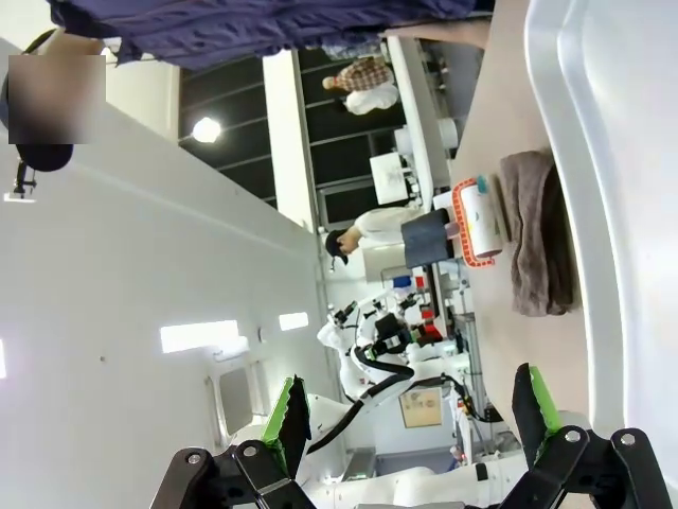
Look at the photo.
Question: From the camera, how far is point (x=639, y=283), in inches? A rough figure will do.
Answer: About 8 in.

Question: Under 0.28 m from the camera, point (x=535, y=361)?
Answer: No.

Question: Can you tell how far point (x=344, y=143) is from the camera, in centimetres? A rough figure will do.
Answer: About 623 cm.

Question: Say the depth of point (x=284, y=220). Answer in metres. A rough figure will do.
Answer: About 5.16 m.

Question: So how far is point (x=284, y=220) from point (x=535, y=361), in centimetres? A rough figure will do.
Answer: About 485 cm.

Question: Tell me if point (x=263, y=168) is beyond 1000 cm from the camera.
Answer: No.

